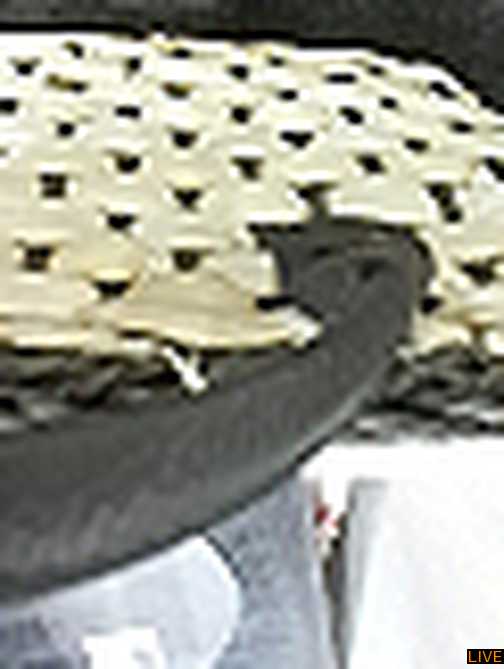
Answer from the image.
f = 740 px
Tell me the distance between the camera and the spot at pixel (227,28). roughly 0.462 m
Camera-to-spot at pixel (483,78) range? roughly 0.495 m
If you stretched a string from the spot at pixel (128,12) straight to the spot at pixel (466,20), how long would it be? roughly 0.223 m
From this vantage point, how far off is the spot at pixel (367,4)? roughly 0.464 m
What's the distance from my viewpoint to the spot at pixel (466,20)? roughly 0.473 m
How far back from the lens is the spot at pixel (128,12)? roughly 0.463 m
